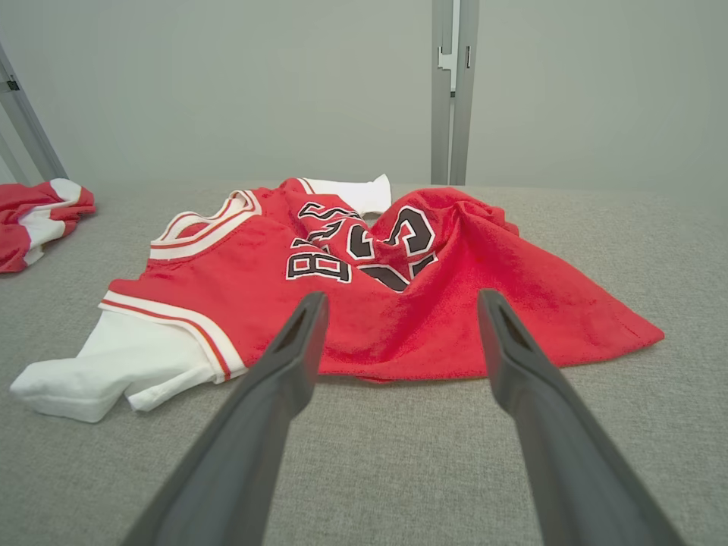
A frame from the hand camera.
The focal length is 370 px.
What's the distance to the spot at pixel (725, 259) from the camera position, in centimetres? 31.0
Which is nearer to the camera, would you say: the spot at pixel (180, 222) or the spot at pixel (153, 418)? spot at pixel (153, 418)
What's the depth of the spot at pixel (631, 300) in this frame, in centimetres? 27.5
